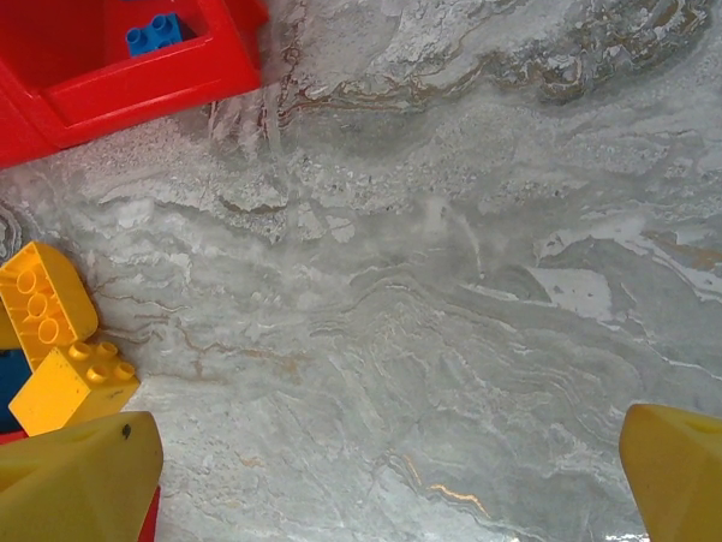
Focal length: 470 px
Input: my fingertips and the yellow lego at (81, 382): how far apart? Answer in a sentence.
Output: The Euclidean distance from the gripper fingertips to the yellow lego at (81, 382) is 19.0 centimeters.
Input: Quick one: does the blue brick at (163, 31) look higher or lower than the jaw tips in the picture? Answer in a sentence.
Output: The blue brick at (163, 31) is higher in the picture.
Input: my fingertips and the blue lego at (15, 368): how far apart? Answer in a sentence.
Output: The Euclidean distance from the gripper fingertips to the blue lego at (15, 368) is 25.4 centimeters.
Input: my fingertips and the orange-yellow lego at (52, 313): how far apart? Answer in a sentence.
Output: The Euclidean distance from the gripper fingertips to the orange-yellow lego at (52, 313) is 23.0 centimeters.
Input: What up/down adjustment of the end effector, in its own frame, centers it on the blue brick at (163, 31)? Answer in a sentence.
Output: In the gripper's frame, the vertical correction needed to align with the blue brick at (163, 31) is 7.4 centimeters up.
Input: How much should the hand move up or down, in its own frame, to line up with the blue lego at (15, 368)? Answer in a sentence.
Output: The up/down move of the end effector in its own frame that lines it up with the blue lego at (15, 368) is 8.9 centimeters down.
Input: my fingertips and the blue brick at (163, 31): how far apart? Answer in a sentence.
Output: The Euclidean distance from the gripper fingertips to the blue brick at (163, 31) is 24.6 centimeters.
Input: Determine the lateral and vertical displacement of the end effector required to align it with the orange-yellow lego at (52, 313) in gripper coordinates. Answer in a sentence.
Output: The alignment correction needed for the orange-yellow lego at (52, 313) in the gripper's frame is 17.5 centimeters to the left and 5.9 centimeters down.
